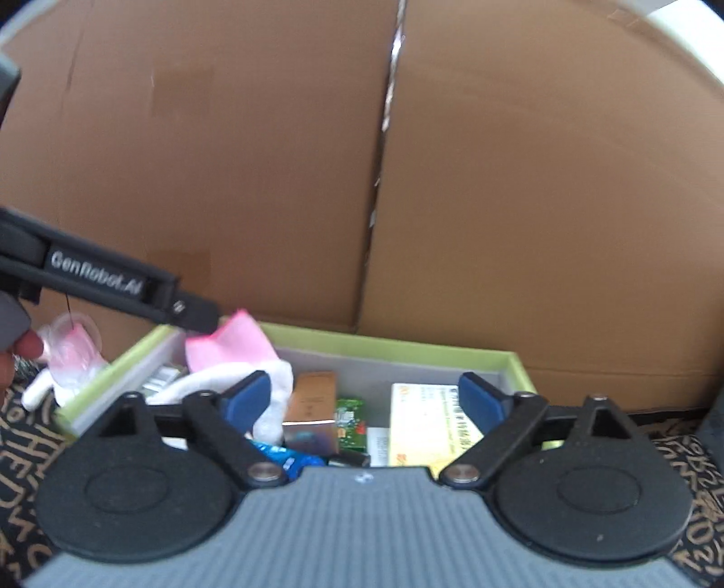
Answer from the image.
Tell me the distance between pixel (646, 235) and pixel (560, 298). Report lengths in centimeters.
About 11.3 centimeters apart.
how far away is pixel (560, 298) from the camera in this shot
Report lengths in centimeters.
It's roughly 24.9 centimeters from the lens.
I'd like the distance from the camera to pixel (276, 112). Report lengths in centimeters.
That's 22.4 centimeters.
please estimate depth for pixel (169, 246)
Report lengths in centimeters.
Pixel (169, 246) sits about 25.7 centimeters away.
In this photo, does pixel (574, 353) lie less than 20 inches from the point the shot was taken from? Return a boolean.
true
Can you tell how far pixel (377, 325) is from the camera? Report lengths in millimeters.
Approximately 267 millimeters.
